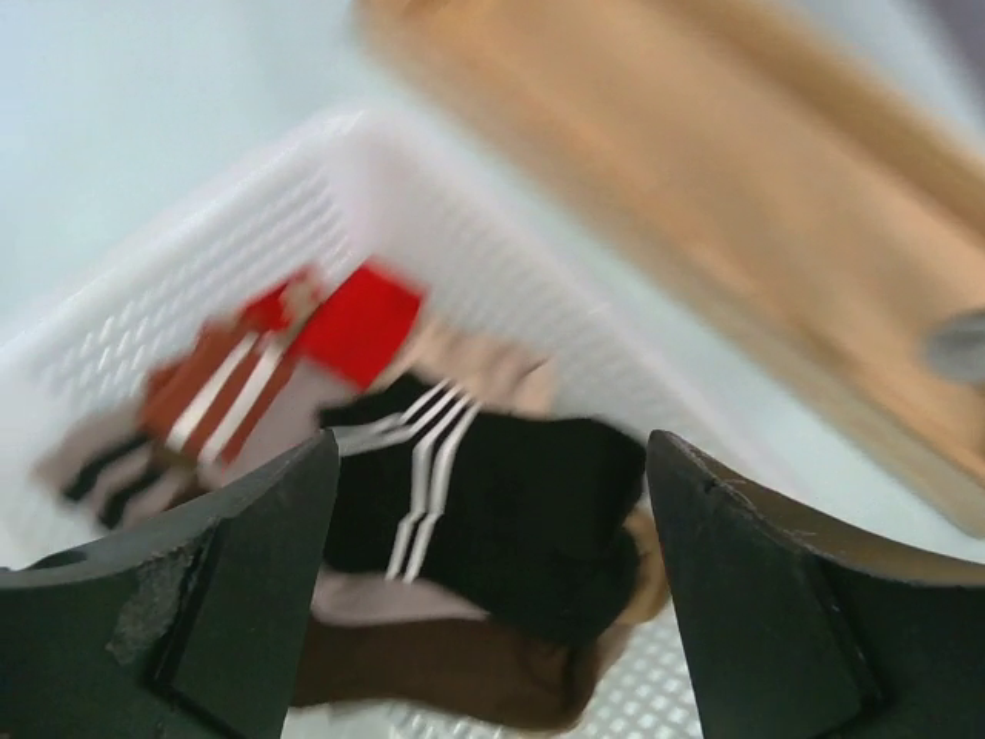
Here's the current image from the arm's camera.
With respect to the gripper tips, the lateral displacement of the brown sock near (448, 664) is 2 centimetres left.
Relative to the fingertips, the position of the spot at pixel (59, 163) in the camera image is higher.
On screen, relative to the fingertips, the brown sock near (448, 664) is lower.
